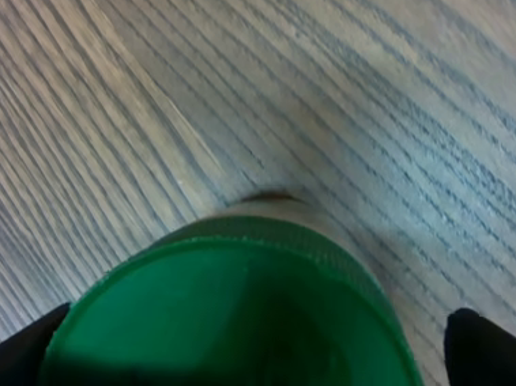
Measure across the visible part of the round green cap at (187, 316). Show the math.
True span ~ 5.2 cm
Endpoints: (67, 316), (392, 316)
Span in the image = 392 - 67 = 325 px
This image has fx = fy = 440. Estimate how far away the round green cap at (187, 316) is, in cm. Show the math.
Depth = focal length * true span / span in the image = 440 * 5.2 / 325 = 7.0 cm
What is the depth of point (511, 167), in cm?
14.9
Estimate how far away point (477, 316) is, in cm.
8.5
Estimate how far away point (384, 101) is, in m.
0.15
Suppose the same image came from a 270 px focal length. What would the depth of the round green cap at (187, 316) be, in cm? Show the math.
Depth = focal length * true span / span in the image = 270 * 5.2 / 325 = 4.3 cm
